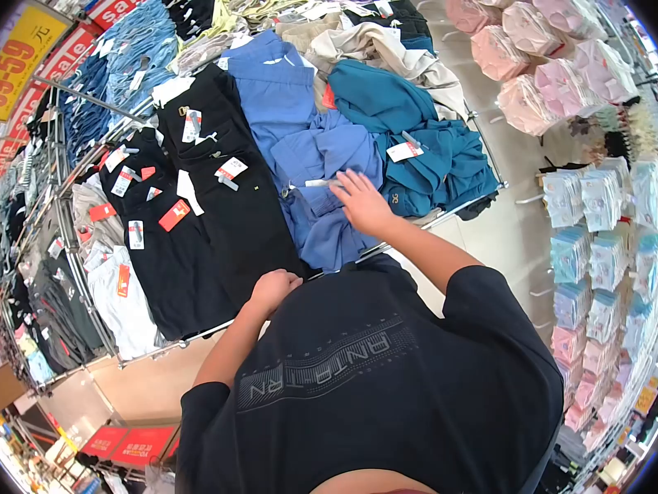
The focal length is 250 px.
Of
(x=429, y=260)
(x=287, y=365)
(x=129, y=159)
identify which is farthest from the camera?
(x=129, y=159)

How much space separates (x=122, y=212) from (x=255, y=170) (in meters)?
0.446

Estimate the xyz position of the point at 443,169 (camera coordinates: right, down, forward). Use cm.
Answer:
(29.0, -19.6, 57.6)

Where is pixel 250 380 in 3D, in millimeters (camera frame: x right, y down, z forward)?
(-92, 156, 257)

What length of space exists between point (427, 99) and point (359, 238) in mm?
421

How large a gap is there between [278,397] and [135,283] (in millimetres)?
697

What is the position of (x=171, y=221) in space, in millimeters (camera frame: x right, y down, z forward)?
(-463, -76, 637)

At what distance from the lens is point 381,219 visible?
0.495 m

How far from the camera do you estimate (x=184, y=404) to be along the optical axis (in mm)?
322

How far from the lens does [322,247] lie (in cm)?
65.8

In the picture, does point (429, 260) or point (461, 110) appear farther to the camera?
point (461, 110)

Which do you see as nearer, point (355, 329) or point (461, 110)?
point (355, 329)

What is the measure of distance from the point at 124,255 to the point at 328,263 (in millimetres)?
668

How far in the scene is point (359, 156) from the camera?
585 mm

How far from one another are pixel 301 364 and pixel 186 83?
2.426 ft

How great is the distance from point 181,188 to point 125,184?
0.203 meters

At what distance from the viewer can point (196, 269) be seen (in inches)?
25.61

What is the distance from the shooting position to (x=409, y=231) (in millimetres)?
473

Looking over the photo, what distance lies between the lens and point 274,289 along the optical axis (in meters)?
0.530

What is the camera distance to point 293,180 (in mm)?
621

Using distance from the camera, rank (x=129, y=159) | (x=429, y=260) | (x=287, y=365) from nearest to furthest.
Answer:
1. (x=287, y=365)
2. (x=429, y=260)
3. (x=129, y=159)

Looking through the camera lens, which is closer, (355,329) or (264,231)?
(355,329)

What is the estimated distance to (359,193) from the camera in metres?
0.540
